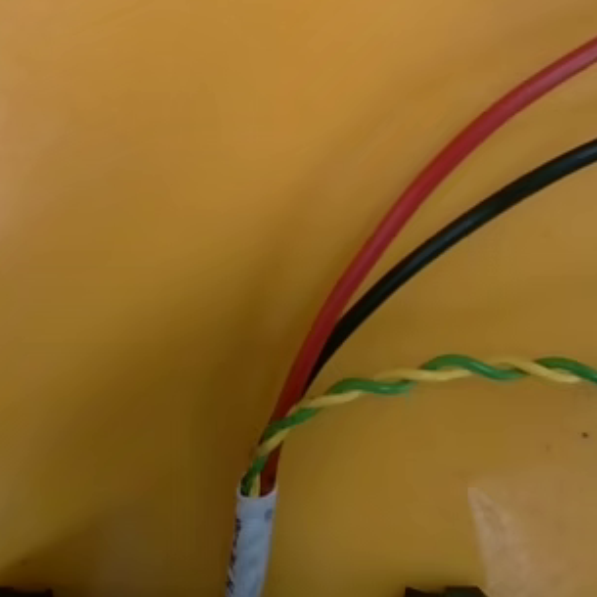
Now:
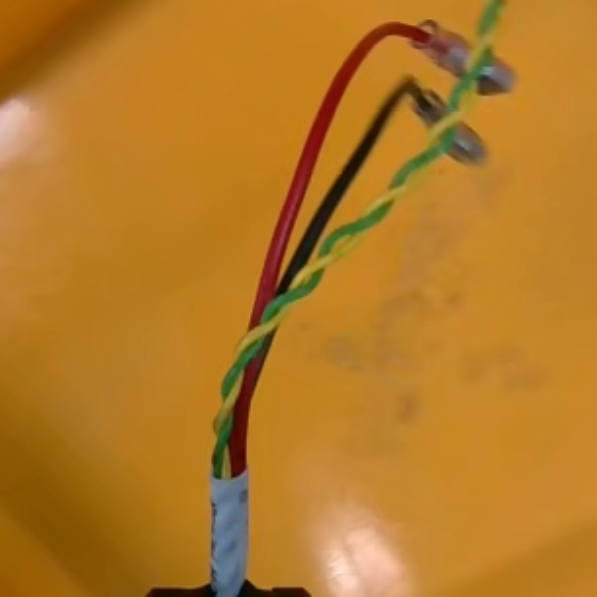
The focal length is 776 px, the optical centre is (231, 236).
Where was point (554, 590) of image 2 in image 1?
out of view
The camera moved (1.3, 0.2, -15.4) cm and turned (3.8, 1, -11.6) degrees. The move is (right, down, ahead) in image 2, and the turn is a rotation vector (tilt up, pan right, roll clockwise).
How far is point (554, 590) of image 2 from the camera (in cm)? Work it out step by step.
Match in image 1: out of view, so can't triangulate
Depth ≈ 25.7 cm
